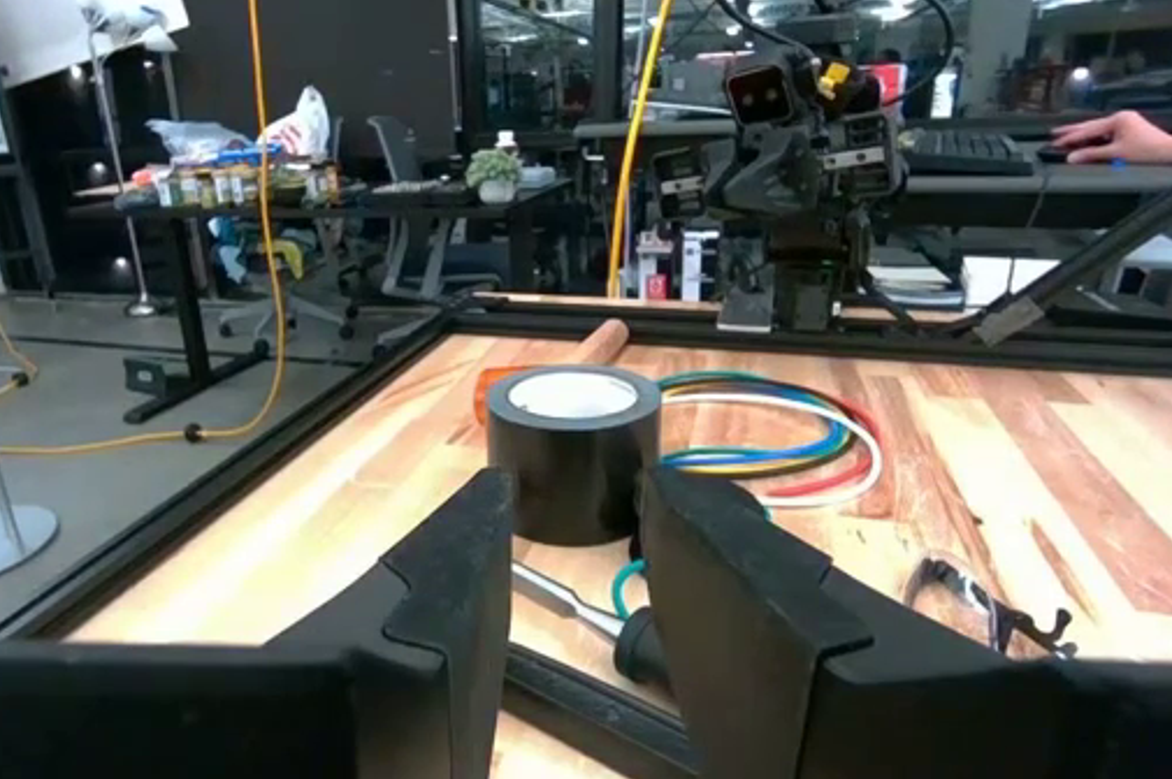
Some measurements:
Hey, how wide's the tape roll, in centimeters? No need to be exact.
10
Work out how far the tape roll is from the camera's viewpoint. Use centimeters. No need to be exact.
40
